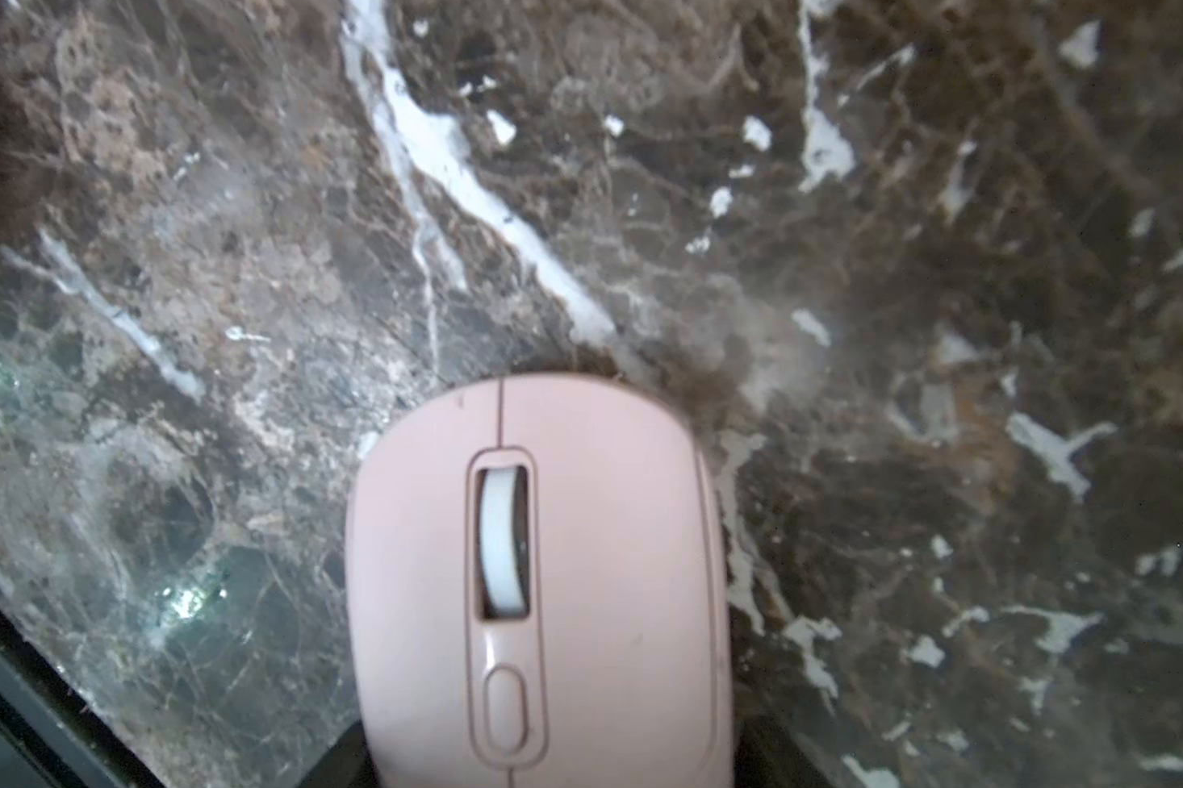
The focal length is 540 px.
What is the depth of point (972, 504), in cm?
8.8
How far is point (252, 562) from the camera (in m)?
0.118
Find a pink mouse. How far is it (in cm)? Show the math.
Position in the image: (536, 610)
Edge pixels: (354, 668), (729, 642)
Span in the image = sqrt((729 - 354)^2 + (668 - 642)^2) = 376 px
True span: about 5.5 cm
Depth = focal length * true span / span in the image = 540 * 5.5 / 376 = 7.9 cm
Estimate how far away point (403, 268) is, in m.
0.100
